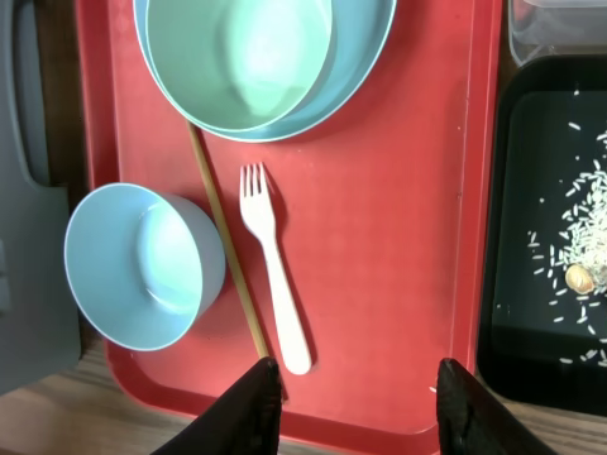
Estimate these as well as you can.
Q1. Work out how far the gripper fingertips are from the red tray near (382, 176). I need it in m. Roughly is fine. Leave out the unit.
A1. 0.19

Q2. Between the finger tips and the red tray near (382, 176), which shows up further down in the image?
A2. the finger tips

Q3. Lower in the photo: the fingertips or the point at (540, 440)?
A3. the point at (540, 440)

